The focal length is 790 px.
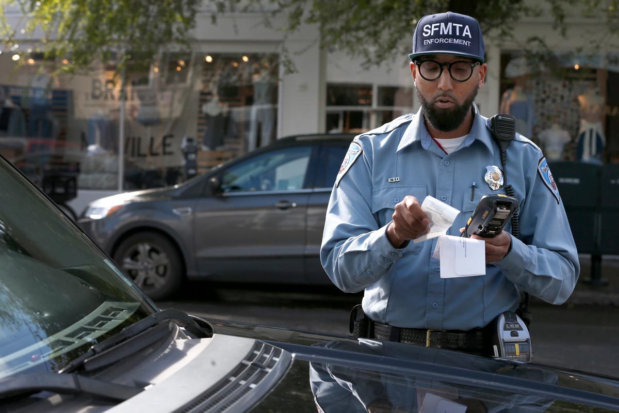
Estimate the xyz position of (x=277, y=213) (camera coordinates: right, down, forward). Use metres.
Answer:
(-0.32, 0.07, 8.01)

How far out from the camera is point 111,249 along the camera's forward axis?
855cm

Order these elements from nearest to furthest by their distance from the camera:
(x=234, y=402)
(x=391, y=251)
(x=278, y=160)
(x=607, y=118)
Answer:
1. (x=234, y=402)
2. (x=391, y=251)
3. (x=278, y=160)
4. (x=607, y=118)

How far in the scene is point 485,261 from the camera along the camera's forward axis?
2.31 m

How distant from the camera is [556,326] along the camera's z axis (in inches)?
303

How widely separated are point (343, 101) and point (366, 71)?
0.63 metres

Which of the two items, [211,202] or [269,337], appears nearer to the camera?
[269,337]

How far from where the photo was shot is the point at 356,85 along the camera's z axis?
13.3 metres

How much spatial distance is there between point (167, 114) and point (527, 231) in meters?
11.9

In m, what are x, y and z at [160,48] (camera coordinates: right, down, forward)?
(-2.17, -2.29, 11.45)

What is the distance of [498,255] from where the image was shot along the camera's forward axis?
2307 mm

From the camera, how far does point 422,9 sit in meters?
9.22

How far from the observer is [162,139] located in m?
14.0

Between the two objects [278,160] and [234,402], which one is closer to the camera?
[234,402]

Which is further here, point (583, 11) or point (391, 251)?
point (583, 11)

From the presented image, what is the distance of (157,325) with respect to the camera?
2.06m

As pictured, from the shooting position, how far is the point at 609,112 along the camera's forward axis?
41.7ft

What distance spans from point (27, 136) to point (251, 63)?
4415 mm

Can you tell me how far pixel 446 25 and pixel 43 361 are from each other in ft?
5.21

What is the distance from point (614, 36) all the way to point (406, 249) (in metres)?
11.1

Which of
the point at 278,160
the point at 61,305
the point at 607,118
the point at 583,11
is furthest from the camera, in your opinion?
the point at 607,118

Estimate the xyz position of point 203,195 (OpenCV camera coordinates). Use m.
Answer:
(-1.12, -0.12, 8.31)

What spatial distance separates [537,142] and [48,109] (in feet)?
28.4
